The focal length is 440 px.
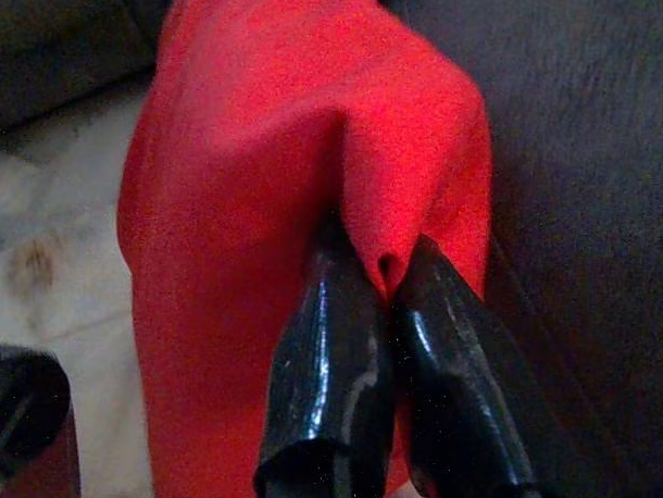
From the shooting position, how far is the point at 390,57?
0.115 metres

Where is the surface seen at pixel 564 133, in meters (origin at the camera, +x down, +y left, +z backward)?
(-0.037, -0.075, -0.141)

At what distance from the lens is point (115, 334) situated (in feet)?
2.256

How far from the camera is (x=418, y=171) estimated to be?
0.239 ft

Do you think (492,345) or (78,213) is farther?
(78,213)

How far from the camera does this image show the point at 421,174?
7.3 centimetres

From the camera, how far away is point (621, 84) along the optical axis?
136 mm

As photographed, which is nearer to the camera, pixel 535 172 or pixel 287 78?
pixel 287 78

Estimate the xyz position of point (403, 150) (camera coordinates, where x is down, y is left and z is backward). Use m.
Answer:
(-0.016, -0.012, -0.073)

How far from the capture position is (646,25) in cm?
14.1

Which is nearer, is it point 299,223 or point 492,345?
point 492,345

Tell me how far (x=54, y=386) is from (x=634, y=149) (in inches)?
16.54

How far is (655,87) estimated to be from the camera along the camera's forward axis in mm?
130

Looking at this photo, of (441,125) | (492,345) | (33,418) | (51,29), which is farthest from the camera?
(51,29)

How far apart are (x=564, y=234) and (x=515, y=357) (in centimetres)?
8.7

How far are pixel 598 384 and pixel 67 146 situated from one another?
1161 millimetres

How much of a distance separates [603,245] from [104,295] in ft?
2.536

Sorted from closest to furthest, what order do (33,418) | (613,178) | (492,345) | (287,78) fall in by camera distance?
1. (492,345)
2. (287,78)
3. (613,178)
4. (33,418)

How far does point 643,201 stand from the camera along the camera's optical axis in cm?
12.1

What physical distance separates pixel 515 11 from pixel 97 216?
34.08 inches

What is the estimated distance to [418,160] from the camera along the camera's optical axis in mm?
74

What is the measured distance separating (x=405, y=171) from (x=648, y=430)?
106 mm

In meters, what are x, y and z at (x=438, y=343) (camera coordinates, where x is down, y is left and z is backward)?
(0.013, -0.015, -0.061)
